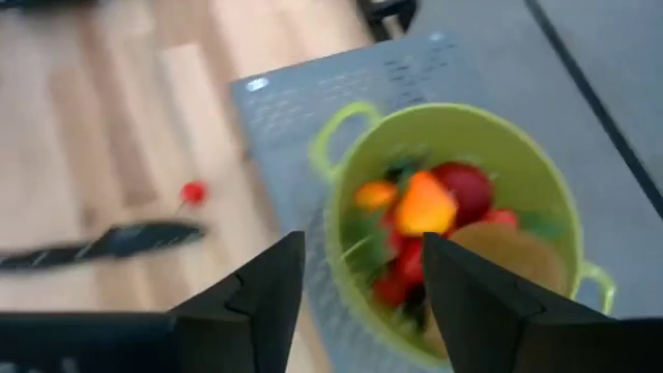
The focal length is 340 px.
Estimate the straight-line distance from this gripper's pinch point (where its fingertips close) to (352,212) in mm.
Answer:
110

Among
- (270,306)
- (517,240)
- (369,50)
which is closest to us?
(270,306)

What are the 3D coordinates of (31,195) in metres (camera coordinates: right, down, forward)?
(-0.316, 0.008, 0.351)

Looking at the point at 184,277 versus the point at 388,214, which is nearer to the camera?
the point at 388,214

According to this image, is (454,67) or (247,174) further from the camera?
(247,174)

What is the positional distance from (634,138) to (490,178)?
191.8cm

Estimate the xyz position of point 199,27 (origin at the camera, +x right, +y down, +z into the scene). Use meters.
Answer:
(-0.172, -0.208, 0.435)

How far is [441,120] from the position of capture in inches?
8.85

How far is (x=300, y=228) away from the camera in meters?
0.252

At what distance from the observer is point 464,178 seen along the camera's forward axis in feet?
0.732

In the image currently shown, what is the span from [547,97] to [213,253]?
1.750 meters

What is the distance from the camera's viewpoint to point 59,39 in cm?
40.2

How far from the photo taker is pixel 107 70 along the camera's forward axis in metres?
0.400

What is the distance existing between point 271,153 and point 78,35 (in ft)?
1.112

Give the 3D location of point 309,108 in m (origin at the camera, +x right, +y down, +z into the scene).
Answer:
(-0.019, -0.066, 0.279)

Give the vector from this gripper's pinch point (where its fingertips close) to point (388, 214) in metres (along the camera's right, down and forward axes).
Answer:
(0.024, -0.002, 0.095)

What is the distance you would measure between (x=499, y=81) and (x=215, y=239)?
160.4cm

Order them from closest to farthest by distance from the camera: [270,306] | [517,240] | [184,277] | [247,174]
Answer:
[270,306] < [517,240] < [184,277] < [247,174]

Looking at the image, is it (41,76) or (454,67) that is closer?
(454,67)

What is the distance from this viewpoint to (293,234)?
0.102 metres

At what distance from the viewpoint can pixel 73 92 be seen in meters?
0.387

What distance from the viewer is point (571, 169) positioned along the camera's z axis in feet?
4.912

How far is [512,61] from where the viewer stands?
160.9cm

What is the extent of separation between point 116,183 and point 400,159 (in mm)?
313

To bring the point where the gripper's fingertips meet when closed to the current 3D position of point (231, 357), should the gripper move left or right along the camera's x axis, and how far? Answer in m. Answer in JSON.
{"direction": "left", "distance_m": 0.026}

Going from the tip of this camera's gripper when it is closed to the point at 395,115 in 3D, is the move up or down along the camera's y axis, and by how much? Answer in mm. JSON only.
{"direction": "up", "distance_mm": 63}
